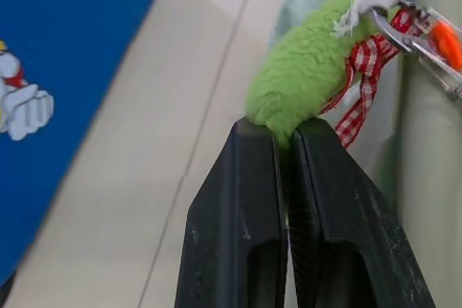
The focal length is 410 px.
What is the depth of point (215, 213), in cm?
6.4
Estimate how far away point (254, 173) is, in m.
0.069
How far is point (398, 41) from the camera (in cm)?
9.3
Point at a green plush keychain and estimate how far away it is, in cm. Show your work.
Position in the image: (338, 48)
Edges: (282, 40), (376, 91)
Size in the image = sqrt((376 - 282)**2 + (91 - 40)**2) = 107 px
Real size ~ 2.5 cm
Distance = focal length * real size / size in the image = 410 * 2.5 / 107 = 9.6 cm
